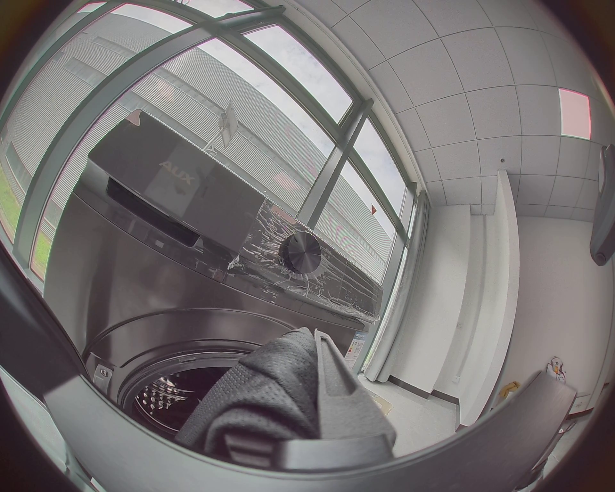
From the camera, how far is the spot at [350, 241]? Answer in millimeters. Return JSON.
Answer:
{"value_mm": 1562}
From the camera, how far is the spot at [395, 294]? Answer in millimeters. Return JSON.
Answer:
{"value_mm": 1948}
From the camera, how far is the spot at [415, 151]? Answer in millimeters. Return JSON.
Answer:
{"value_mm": 1851}
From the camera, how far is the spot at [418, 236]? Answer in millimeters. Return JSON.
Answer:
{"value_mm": 2120}
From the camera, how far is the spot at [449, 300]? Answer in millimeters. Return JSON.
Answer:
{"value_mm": 1727}
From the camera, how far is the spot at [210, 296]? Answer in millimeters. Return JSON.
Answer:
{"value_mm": 172}
